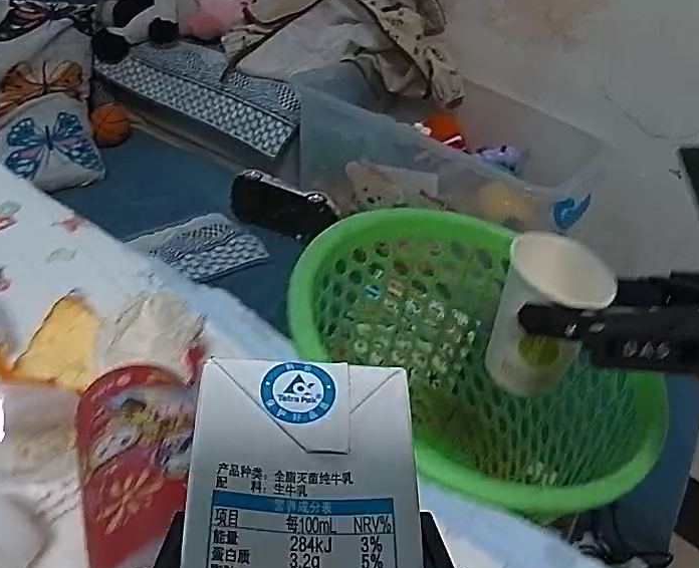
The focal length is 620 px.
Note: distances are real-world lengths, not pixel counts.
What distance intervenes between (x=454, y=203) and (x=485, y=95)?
303 mm

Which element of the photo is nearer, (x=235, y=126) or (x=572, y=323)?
(x=572, y=323)

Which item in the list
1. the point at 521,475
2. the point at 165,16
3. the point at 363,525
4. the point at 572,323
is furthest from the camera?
the point at 165,16

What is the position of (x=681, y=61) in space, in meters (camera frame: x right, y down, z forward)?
(0.504, -0.352, 0.801)

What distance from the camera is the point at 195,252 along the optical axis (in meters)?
0.908

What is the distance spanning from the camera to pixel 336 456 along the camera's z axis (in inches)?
4.39

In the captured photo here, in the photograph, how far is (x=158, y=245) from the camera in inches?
36.01

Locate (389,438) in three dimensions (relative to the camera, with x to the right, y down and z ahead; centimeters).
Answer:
(0.8, 2.9, 11.6)

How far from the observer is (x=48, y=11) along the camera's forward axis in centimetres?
107.2

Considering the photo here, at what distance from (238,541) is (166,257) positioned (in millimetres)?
834

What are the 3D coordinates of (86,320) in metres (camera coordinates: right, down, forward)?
(-0.144, 0.018, 0.319)

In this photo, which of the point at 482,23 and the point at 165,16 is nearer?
the point at 482,23

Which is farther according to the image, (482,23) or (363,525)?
(482,23)

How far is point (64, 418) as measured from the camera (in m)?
0.272

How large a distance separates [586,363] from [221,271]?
555 mm

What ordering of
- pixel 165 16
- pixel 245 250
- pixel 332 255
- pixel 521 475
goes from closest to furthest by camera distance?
pixel 332 255 < pixel 521 475 < pixel 245 250 < pixel 165 16

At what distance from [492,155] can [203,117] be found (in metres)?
0.524

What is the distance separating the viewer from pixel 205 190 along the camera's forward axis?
107.4cm

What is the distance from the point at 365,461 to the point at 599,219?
0.977 m

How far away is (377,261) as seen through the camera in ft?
1.574

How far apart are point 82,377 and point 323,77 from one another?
30.15 inches

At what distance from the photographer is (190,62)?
1131 millimetres

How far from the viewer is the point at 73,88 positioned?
1.120 metres
